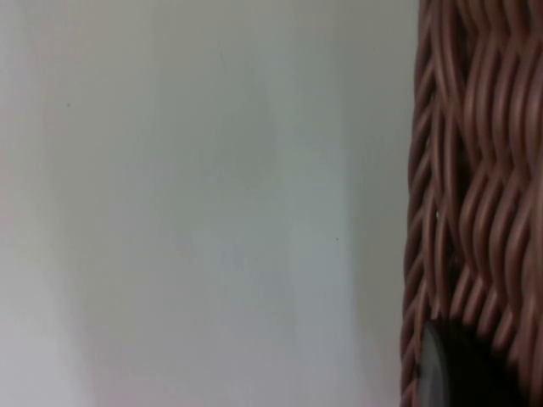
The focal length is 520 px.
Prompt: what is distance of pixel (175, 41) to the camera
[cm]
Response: 20.9 cm.

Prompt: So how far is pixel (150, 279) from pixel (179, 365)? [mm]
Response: 42 mm.

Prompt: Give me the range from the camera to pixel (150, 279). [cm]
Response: 21.9 cm.

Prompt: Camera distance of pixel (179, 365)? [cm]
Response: 23.1 cm.

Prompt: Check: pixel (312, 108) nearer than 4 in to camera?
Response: No.

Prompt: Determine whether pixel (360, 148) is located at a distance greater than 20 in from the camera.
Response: No.

